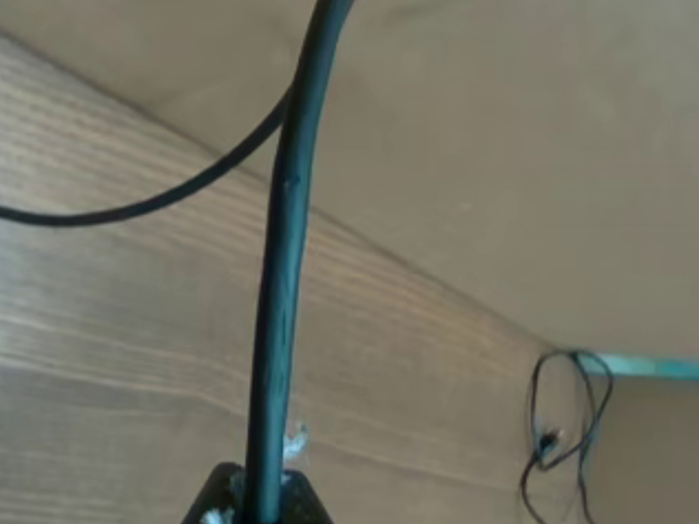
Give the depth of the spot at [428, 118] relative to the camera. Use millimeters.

393

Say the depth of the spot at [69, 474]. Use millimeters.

370

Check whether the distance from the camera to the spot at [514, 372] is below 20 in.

nope

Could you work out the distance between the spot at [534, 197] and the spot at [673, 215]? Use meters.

0.085

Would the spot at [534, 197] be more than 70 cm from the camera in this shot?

nope

